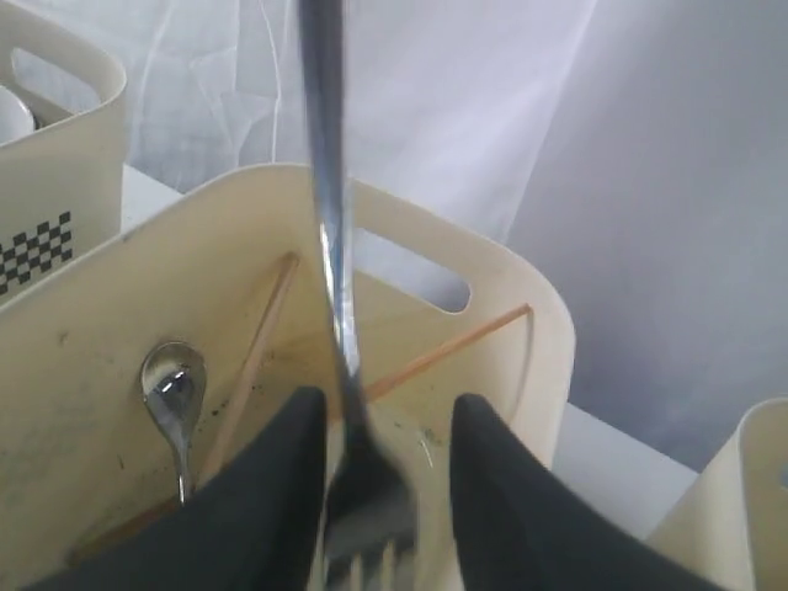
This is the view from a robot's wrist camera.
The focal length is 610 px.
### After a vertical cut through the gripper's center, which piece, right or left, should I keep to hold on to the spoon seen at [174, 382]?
left

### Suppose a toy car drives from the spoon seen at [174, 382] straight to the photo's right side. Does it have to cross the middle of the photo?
yes

